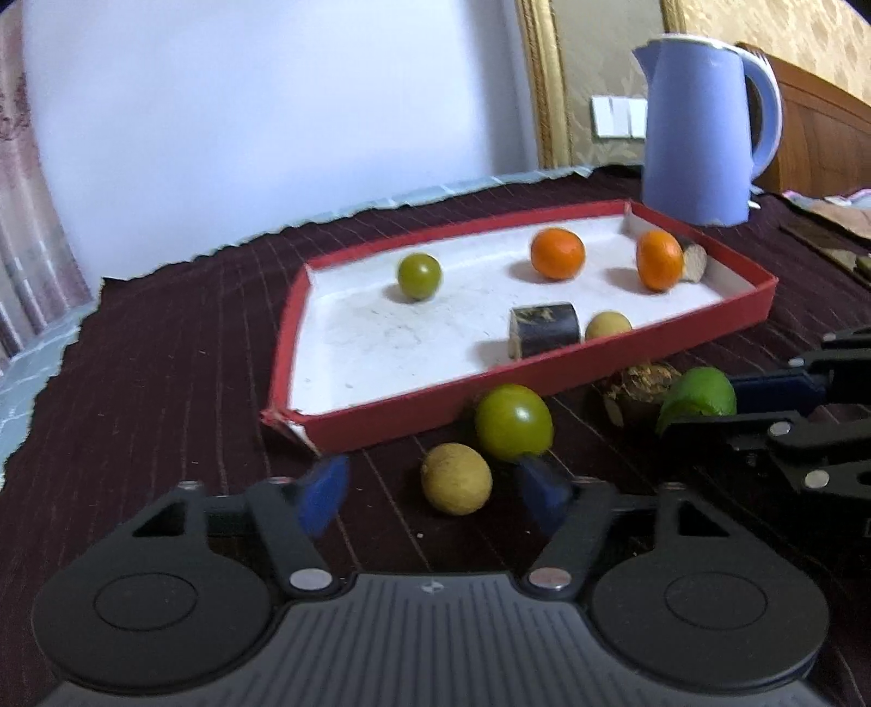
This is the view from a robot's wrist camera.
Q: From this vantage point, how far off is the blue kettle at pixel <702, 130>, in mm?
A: 315 mm
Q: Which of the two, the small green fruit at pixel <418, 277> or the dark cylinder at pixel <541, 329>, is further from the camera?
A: the small green fruit
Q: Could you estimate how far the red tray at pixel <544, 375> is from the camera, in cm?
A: 18.1 cm
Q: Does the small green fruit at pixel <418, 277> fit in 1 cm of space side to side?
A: nope
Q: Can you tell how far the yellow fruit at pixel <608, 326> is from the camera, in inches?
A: 7.8 in
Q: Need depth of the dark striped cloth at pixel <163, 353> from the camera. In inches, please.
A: 12.1 in
